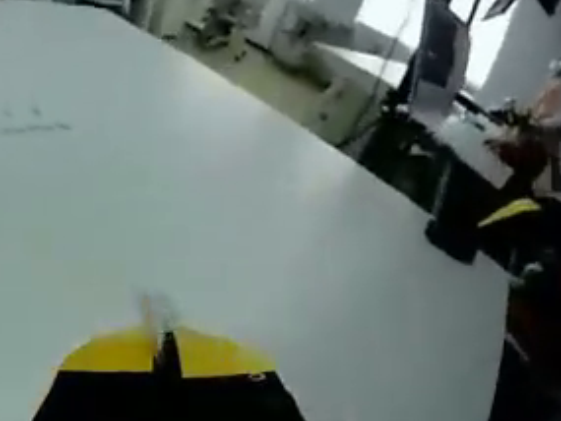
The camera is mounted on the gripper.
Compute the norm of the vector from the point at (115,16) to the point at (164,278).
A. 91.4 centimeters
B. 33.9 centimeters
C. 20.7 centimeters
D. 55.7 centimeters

A

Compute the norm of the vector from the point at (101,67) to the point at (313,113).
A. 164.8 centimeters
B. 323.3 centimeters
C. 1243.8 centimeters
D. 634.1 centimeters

B

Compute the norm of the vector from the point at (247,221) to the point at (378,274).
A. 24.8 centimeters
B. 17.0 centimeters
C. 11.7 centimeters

B

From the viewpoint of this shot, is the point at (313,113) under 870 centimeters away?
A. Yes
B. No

A

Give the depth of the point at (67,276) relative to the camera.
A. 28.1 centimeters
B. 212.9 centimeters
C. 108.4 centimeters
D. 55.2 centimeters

A

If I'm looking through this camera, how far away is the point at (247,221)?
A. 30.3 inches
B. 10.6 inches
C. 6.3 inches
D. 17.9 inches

D

